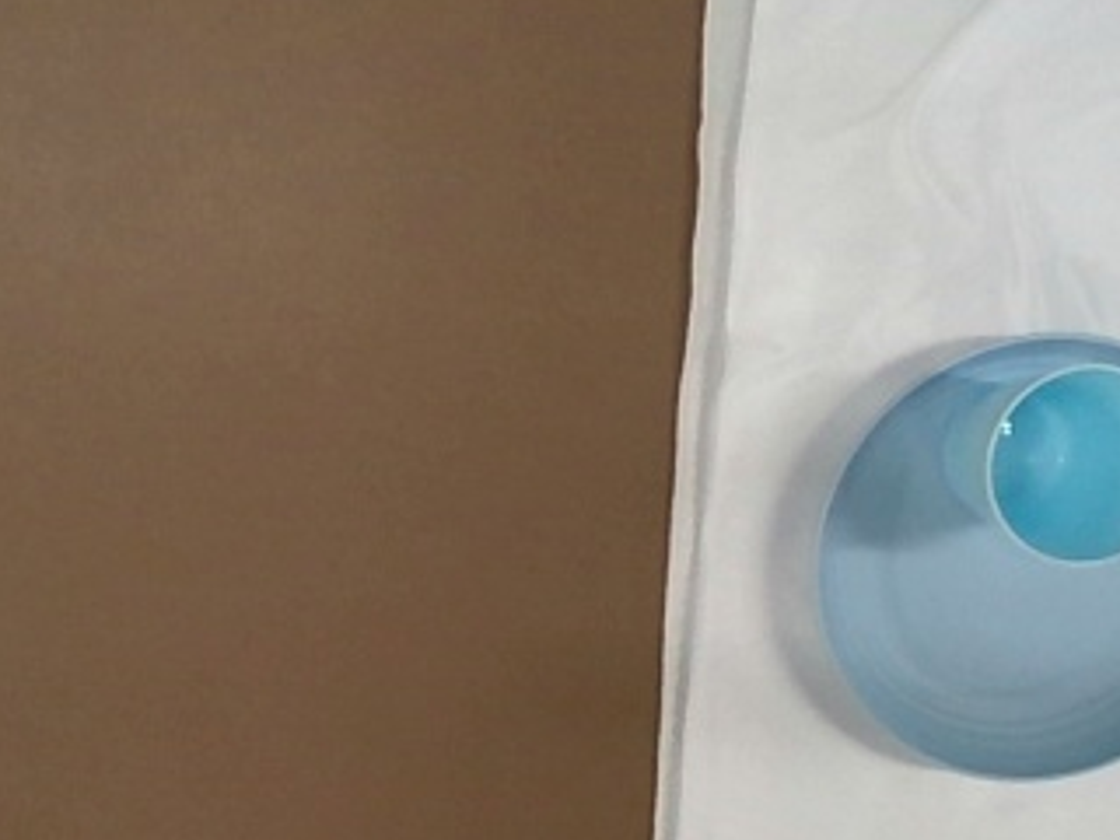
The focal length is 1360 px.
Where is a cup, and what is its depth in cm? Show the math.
Pixel: (1069, 460)
Endpoints: (1067, 369), (1067, 561)
Size in pixels = 561 - 369 = 192 px
True size ≈ 8.3 cm
Depth = focal length × true size / size in pixels = 1360 × 8.3 / 192 = 58.8 cm
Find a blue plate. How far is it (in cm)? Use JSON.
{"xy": [1013, 663], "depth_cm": 61.7}
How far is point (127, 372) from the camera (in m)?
0.61
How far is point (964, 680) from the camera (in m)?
0.62
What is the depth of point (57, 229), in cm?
59.5
